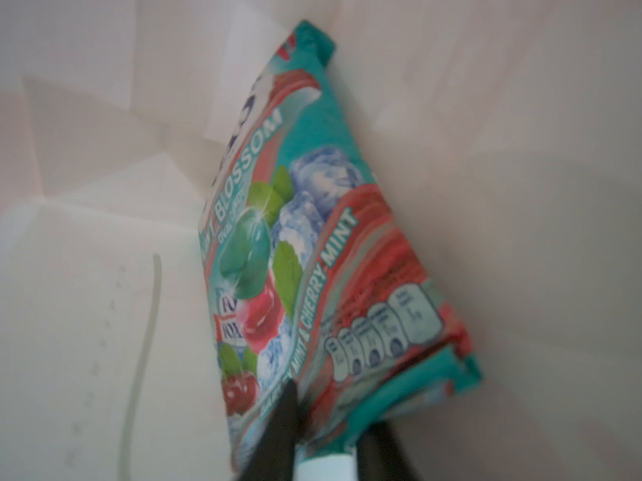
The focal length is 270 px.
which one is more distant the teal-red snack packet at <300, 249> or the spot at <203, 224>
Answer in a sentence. In this photo, of the teal-red snack packet at <300, 249> and the spot at <203, 224>, the more distant one is the spot at <203, 224>.
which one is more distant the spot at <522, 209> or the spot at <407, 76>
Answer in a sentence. In this photo, of the spot at <522, 209> and the spot at <407, 76>, the more distant one is the spot at <407, 76>.
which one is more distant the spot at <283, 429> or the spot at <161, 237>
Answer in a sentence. In this photo, of the spot at <283, 429> and the spot at <161, 237>, the more distant one is the spot at <161, 237>.
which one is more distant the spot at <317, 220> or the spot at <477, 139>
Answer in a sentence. In this photo, of the spot at <317, 220> and the spot at <477, 139>, the more distant one is the spot at <317, 220>.
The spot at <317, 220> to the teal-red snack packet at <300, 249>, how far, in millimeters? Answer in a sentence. The distance separating the spot at <317, 220> and the teal-red snack packet at <300, 249> is roughly 12 millimetres.
